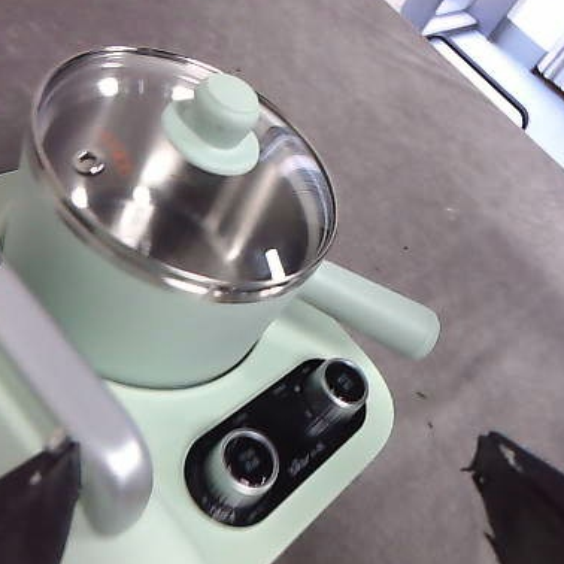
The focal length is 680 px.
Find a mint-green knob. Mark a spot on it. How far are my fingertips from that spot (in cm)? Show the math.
Where the fingertips would meet: at (285, 457), depth ≈ 12.3 cm
Mint-green knob: at (211, 126), depth ≈ 30.5 cm
Ahead = object depth - fingertip depth = 30.5 - 12.3 = 18.2 cm
Right of the fingertips ≈ -3.2 cm
Down from the fingertips ≈ -10.5 cm
Total distance = √(ahead² + right² + down²) = √(18.2² + (-3.2)² + (-10.5)²) = 21.3 cm
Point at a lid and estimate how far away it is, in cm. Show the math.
Pixel: (173, 167)
Edge pixels: (36, 100), (327, 245)
Span in pixels = √((327 - 36)² + (245 - 100)²) = 325 px
True span ≈ 15.1 cm
Depth = focal length × true span / span in pixels = 680 × 15.1 / 325 = 31.6 cm
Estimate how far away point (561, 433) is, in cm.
56.0
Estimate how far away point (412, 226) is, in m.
0.644
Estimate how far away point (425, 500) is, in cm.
45.6
